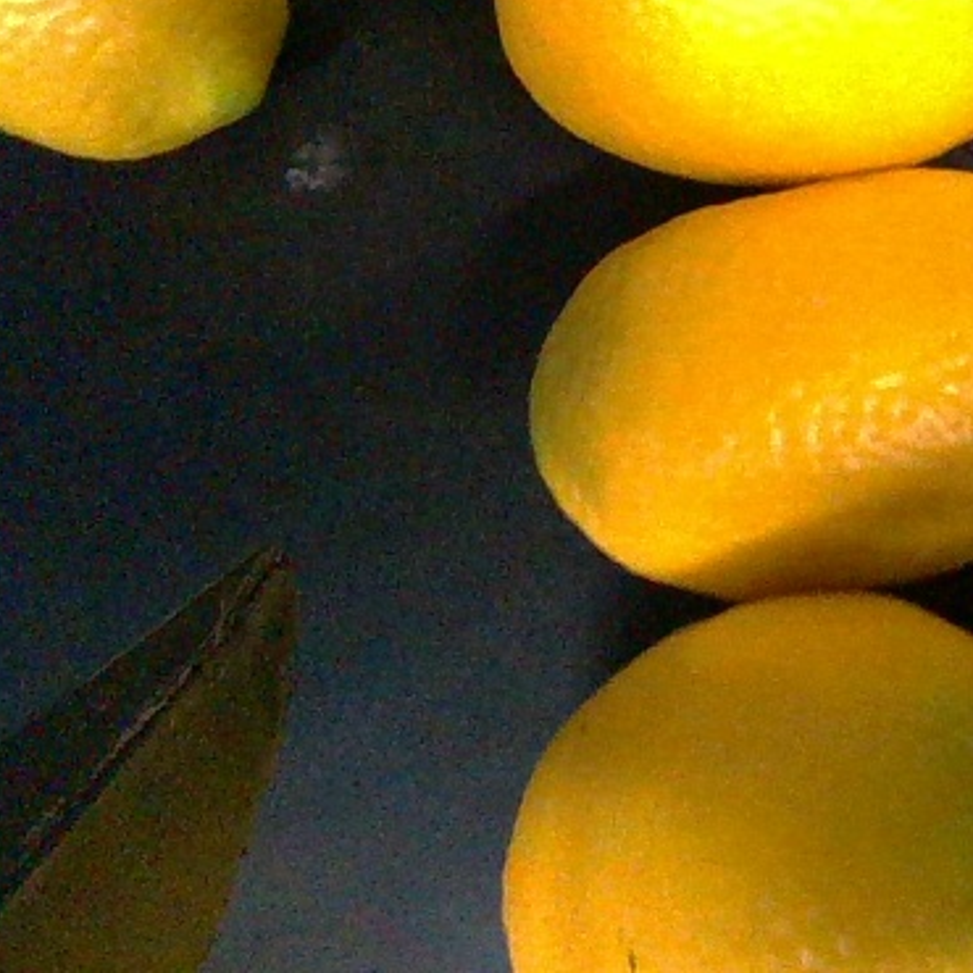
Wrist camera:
[request] Need to align with the lemon at column 808, row 806: what's my horizontal and vertical correction? No need to be exact.
[reply] Right by 8 mm, down by 15 mm
[request] In this picture, how far from the camera is the lemon at column 808, row 806? No need to be exact.
[reply] 97 mm
